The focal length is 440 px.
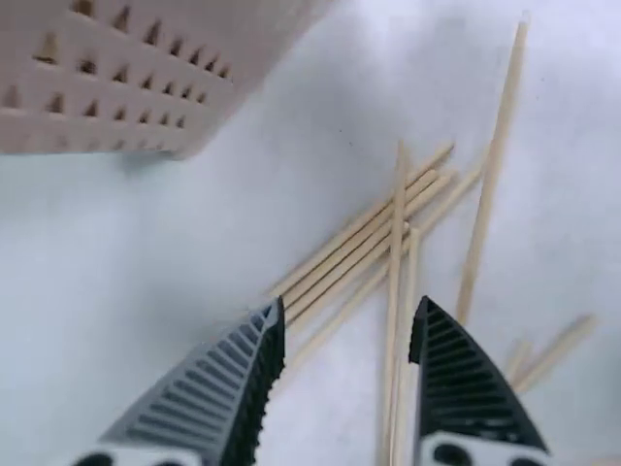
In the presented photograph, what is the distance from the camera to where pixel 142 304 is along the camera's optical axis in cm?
23.9

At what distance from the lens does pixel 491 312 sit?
0.230 meters

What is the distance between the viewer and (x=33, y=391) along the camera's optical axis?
0.264m

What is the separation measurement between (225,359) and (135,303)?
15.2 cm

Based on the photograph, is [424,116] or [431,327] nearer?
[431,327]

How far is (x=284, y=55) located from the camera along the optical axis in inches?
7.83

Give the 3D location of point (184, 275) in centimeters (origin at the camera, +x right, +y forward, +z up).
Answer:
(-6.1, 23.1, -2.5)

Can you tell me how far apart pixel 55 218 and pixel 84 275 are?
0.109 ft

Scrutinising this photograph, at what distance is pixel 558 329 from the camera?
22.6cm

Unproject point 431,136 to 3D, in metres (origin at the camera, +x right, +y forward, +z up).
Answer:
(0.061, 0.207, 0.043)

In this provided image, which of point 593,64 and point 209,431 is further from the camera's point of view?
point 593,64

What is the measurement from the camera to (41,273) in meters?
0.242

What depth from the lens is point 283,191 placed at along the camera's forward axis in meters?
0.214

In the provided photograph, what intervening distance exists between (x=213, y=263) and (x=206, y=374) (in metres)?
0.129

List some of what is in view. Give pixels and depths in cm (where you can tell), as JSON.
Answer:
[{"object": "basket", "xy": [108, 87]}, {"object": "white table", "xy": [147, 252], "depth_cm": 23.0}]

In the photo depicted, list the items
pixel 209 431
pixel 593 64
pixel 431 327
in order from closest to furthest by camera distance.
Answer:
pixel 209 431 → pixel 431 327 → pixel 593 64

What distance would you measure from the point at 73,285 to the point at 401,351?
0.590ft

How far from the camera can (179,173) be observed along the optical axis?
21.6cm
